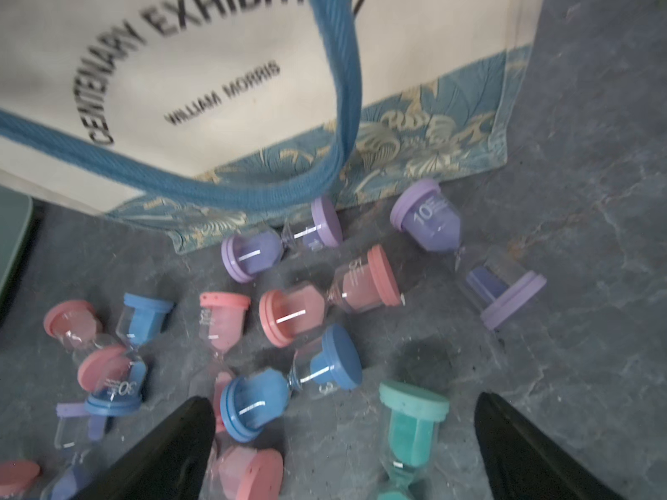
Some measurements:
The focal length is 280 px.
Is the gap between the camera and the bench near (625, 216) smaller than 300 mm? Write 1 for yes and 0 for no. 1
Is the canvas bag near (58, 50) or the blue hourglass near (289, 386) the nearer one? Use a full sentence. Comparing the canvas bag near (58, 50) and the blue hourglass near (289, 386), the smaller distance from the camera belongs to the canvas bag.
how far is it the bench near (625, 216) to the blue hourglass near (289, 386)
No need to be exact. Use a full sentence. The vector from the bench near (625, 216) to the blue hourglass near (289, 386) has a length of 257 mm.
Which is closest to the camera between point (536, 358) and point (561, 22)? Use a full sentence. Of point (536, 358) and point (561, 22), the camera is closer to point (536, 358).
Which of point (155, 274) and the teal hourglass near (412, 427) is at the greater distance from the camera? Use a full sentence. When point (155, 274) and the teal hourglass near (412, 427) are compared by camera distance, the farther is point (155, 274).
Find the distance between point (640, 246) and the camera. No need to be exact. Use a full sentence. The camera is separated from point (640, 246) by 172 mm.
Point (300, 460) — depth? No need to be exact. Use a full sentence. The z-distance from the camera to point (300, 460) is 218 mm.
